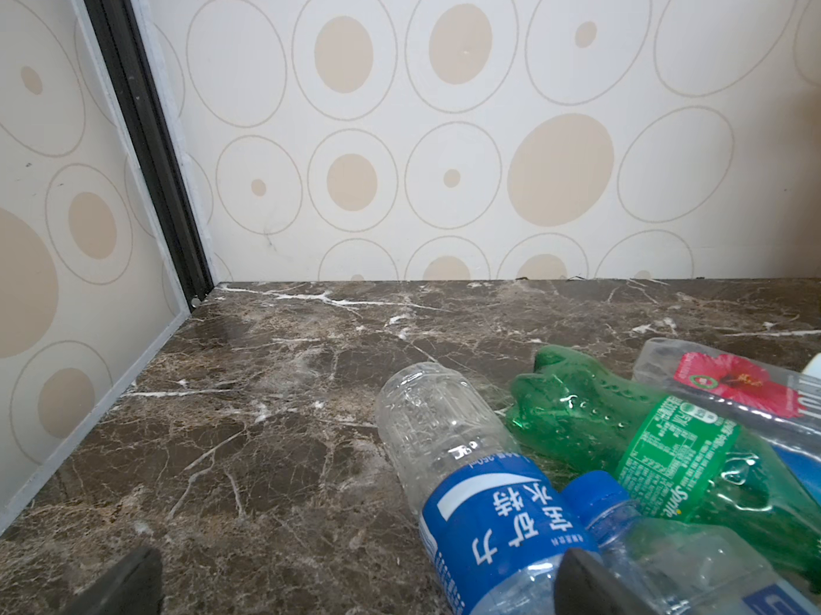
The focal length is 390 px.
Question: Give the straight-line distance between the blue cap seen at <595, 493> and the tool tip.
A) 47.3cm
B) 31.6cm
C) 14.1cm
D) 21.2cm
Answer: C) 14.1cm

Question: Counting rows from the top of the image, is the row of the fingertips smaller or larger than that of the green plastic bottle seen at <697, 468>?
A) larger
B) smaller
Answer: A) larger

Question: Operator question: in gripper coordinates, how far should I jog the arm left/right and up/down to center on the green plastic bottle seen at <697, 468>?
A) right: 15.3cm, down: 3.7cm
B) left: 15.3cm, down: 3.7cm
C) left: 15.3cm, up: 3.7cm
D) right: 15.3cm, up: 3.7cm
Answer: A) right: 15.3cm, down: 3.7cm

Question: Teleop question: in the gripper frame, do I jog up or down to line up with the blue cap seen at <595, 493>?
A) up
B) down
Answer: B) down

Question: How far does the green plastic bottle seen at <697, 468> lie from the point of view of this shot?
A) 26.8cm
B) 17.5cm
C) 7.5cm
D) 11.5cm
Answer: B) 17.5cm

